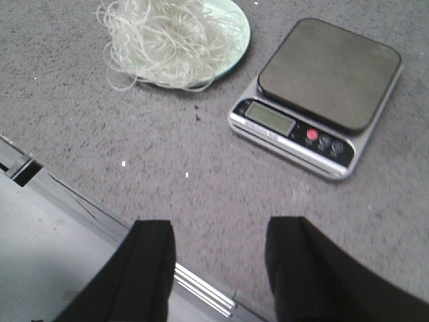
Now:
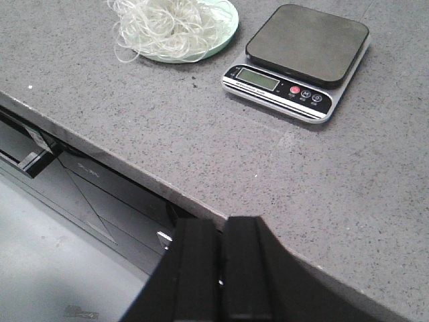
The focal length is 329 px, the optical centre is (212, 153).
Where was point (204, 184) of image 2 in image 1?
[207, 250]
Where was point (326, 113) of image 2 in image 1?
[347, 166]
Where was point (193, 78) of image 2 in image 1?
[196, 107]
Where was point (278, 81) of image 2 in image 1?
[293, 122]
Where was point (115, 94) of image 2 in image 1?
[107, 126]
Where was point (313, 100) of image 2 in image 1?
[332, 149]
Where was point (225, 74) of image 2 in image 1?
[233, 110]
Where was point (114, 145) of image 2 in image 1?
[107, 195]
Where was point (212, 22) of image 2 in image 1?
[219, 41]
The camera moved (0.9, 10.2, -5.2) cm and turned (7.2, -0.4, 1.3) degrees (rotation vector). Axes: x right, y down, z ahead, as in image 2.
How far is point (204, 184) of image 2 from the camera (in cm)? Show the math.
Match in image 1: (207, 250)
Lens distortion: small
Without the rotation = (207, 250) rotated by (-7.2, 0.4, -1.3) degrees = (212, 297)
Disparity in y = 297 − 184 = 113 px
Pixels from centre = 297 − 153 = 144 px
Depth = (focal length × move down − pixels from centre × move ahead) ÷ disparity = (329 × 10.2 − 144 × (-5.2)) ÷ 113 = (3355.8 − (-748.8)) ÷ 113 = 4104.6 ÷ 113 = 36.3 cm
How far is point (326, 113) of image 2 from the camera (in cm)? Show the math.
Match in image 1: (347, 166)
Lens distortion: small
Without the rotation = (347, 166) rotated by (-7.2, 0.4, -1.3) degrees = (352, 205)
Disparity in y = 205 − 113 = 92 px
Pixels from centre = 205 − 153 = 52 px
Depth = (focal length × move down − pixels from centre × move ahead) ÷ disparity = (329 × 10.2 − 52 × (-5.2)) ÷ 92 = (3355.8 − (-270.4)) ÷ 92 = 3626.2 ÷ 92 = 39.4 cm
